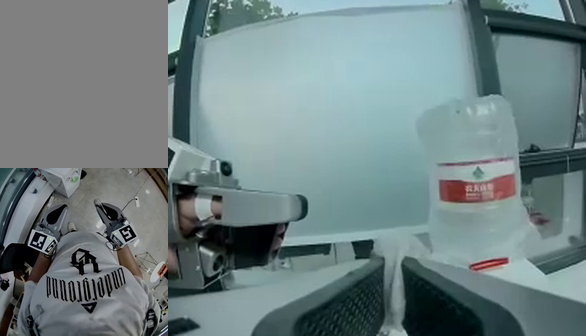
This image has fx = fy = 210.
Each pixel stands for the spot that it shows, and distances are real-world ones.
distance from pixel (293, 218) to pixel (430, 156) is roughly forty-three centimetres
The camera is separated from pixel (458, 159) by forty-nine centimetres.
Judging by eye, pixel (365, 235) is one hundred eleven centimetres from the camera.
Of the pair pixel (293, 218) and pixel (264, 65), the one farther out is pixel (264, 65).
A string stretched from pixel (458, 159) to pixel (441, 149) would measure five centimetres.
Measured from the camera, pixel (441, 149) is fifty-three centimetres away.
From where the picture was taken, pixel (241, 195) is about nineteen centimetres away.
